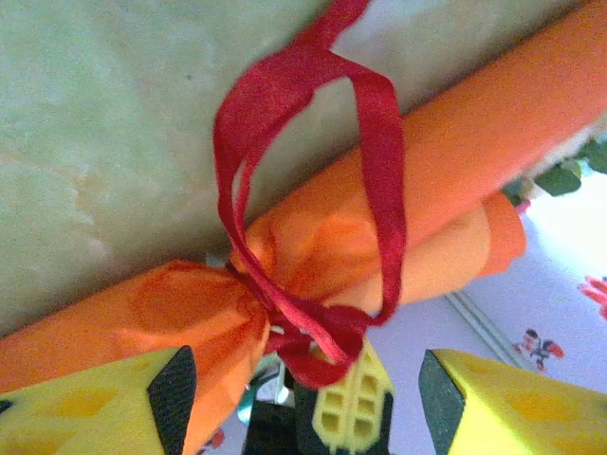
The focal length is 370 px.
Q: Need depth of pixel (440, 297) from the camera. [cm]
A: 78.5
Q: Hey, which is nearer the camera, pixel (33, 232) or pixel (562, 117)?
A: pixel (33, 232)
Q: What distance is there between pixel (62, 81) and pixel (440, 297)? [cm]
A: 79.4
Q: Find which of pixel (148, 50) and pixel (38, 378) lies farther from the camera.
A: pixel (38, 378)
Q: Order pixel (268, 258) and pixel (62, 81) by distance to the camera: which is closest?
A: pixel (62, 81)
